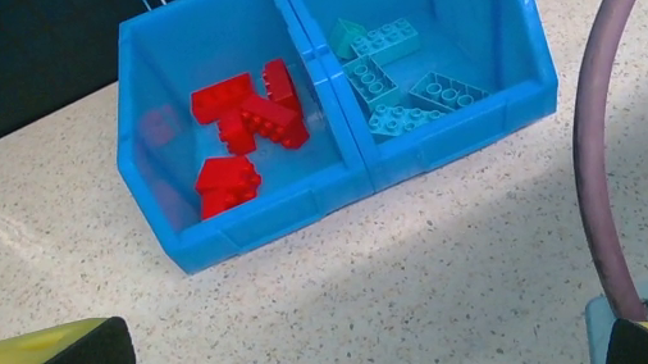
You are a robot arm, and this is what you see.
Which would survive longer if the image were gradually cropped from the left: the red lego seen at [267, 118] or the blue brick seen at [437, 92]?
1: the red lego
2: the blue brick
2
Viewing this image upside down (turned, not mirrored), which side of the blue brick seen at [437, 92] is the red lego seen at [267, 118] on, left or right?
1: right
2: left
1
